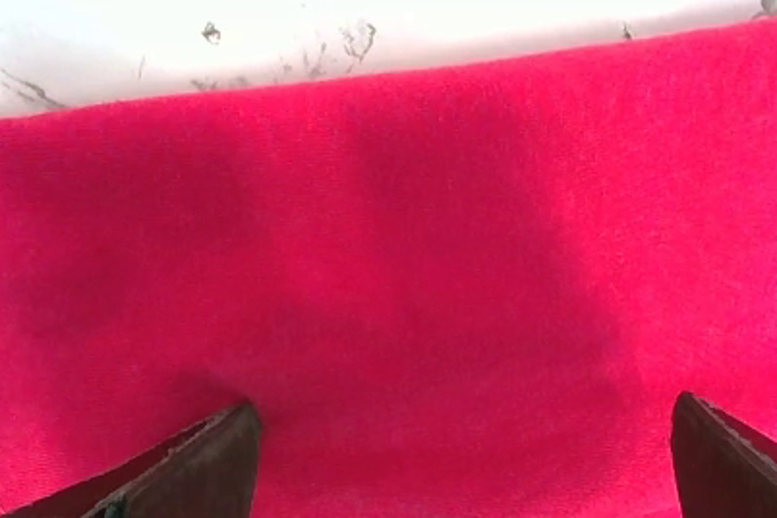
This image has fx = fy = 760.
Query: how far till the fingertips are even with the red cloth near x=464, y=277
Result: Approximately 18 mm.
